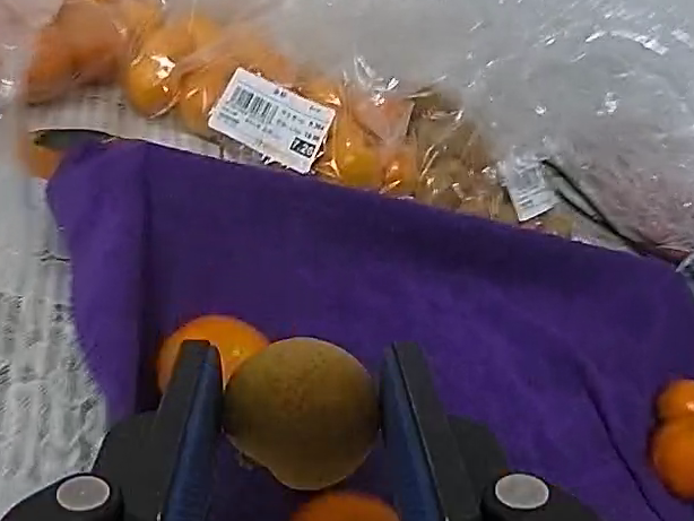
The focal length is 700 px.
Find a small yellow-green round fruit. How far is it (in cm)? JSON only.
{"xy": [300, 407], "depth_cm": 11.6}
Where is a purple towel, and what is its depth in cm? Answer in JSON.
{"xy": [551, 340], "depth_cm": 32.9}
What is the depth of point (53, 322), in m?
0.24
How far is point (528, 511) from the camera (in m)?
0.07
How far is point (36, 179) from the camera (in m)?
0.29
